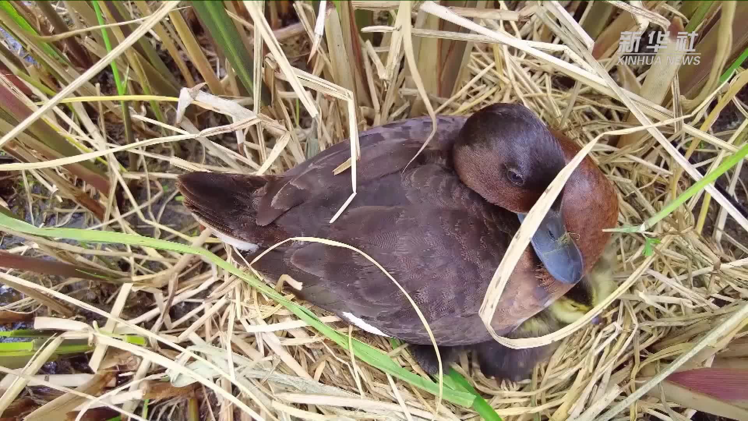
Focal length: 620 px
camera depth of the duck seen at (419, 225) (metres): 0.391
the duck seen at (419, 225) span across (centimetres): 15.8
